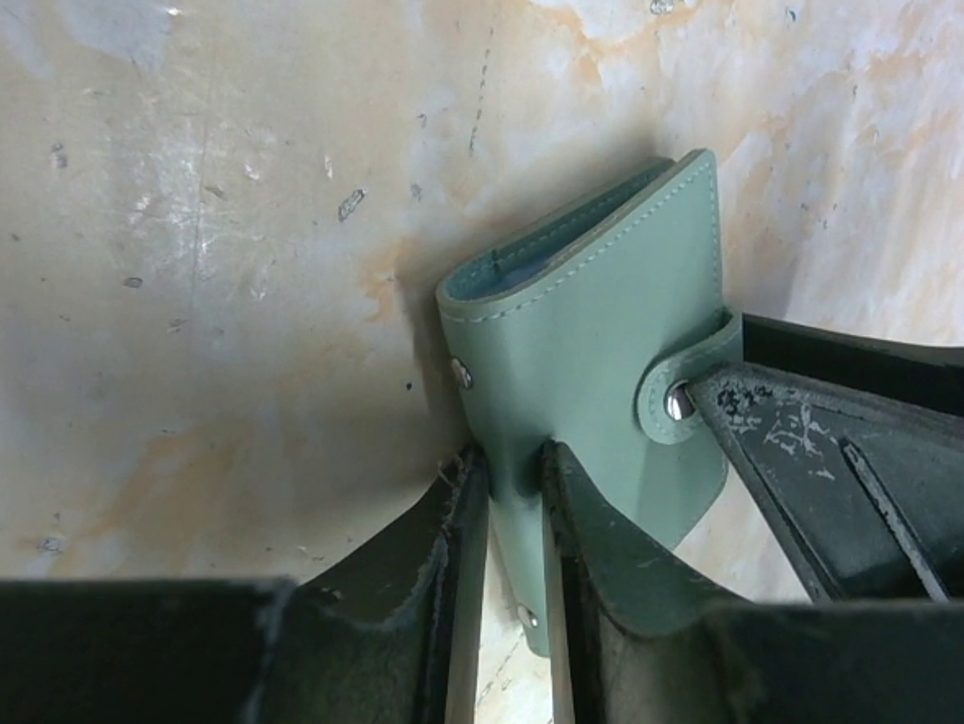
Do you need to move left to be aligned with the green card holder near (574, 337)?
no

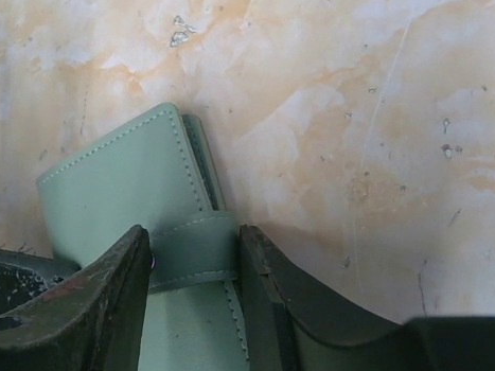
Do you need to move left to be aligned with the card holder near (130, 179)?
yes

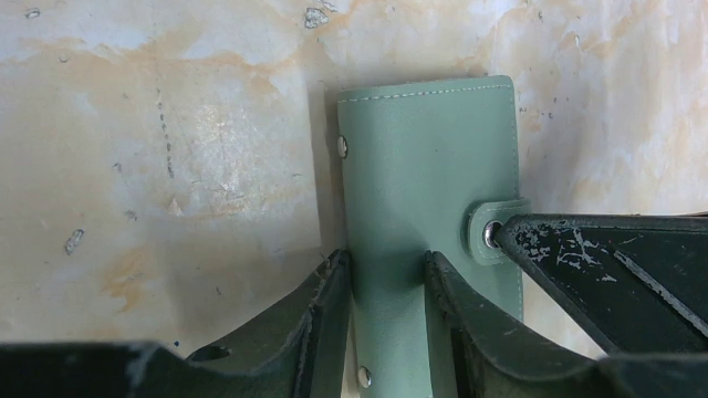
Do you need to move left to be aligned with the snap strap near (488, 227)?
no

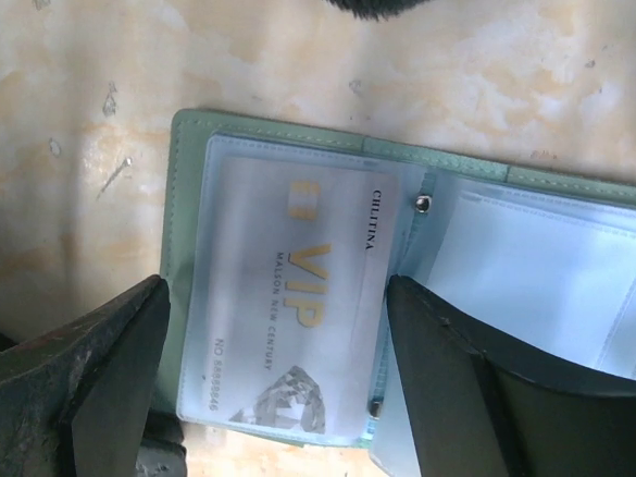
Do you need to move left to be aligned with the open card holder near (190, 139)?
yes

